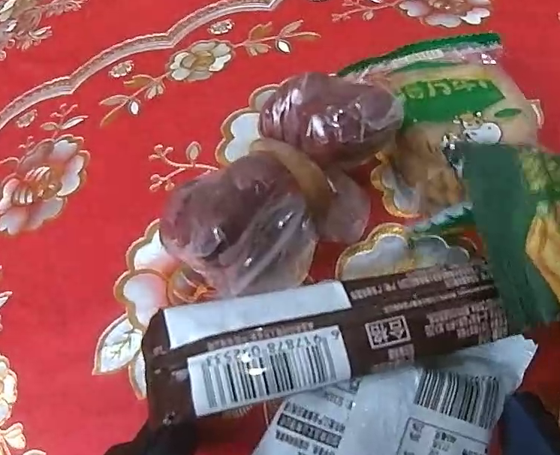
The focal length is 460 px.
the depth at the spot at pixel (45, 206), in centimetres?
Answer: The camera is 16.3 centimetres from the spot at pixel (45, 206).
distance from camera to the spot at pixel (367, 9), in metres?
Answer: Its depth is about 0.194 metres.
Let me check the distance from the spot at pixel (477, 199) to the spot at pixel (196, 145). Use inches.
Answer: It's about 4.0 inches.
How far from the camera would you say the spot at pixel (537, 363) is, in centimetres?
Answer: 11.0 centimetres.
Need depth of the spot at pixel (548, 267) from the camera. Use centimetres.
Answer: The spot at pixel (548, 267) sits about 9.6 centimetres away.
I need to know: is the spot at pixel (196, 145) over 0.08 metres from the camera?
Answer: Yes.
